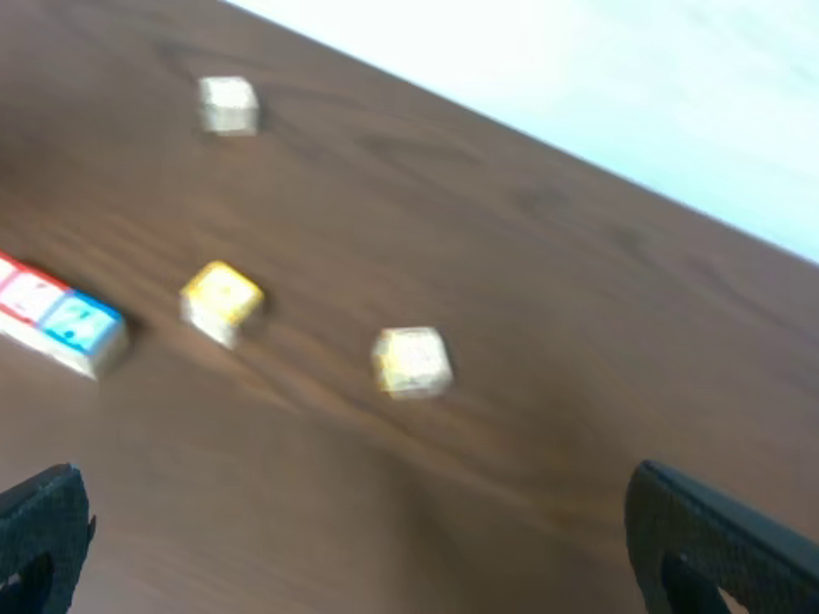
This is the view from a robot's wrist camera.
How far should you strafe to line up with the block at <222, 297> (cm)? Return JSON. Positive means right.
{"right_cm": -7.4}
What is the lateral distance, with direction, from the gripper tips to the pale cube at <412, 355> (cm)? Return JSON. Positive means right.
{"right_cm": 3.6}
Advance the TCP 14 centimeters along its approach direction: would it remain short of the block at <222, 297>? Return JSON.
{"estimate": true}
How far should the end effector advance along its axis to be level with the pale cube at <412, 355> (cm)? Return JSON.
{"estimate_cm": 21.4}
